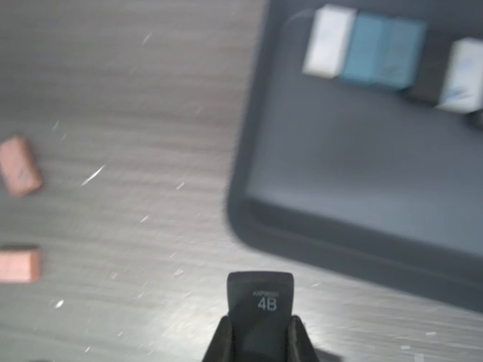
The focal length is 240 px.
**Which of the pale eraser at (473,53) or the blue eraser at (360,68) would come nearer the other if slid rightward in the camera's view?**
the blue eraser

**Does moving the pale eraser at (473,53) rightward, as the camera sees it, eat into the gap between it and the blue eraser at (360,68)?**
no

